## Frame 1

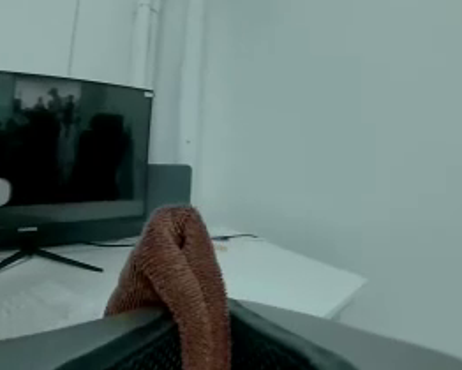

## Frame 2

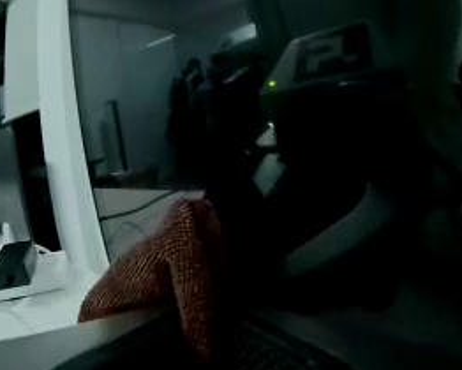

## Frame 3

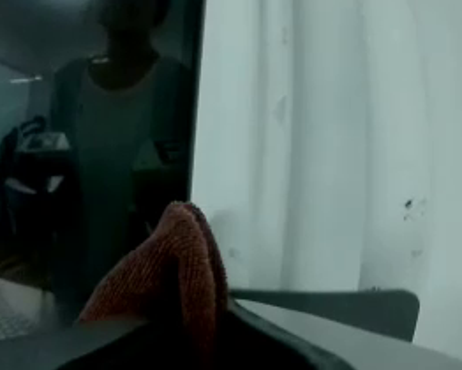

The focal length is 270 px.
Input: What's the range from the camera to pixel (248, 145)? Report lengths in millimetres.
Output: 276 millimeters
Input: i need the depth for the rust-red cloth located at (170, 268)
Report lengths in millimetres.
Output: 86 millimeters
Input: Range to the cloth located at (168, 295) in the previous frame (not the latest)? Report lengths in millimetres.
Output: 93 millimeters
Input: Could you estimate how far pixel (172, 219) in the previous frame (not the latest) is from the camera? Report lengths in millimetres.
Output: 99 millimeters
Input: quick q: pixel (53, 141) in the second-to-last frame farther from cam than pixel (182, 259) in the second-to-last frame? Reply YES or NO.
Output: YES
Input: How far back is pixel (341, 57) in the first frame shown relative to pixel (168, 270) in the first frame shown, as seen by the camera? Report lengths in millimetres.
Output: 610 millimeters
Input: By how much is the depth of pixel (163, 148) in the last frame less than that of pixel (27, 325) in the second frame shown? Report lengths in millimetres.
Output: 150 millimeters
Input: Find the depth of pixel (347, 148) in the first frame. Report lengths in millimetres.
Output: 714 millimeters
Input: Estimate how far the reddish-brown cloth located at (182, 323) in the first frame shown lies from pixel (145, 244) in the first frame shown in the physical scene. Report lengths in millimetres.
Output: 31 millimeters
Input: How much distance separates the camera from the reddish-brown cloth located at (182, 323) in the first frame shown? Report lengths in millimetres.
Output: 86 millimeters
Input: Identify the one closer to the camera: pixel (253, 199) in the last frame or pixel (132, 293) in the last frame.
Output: pixel (132, 293) in the last frame
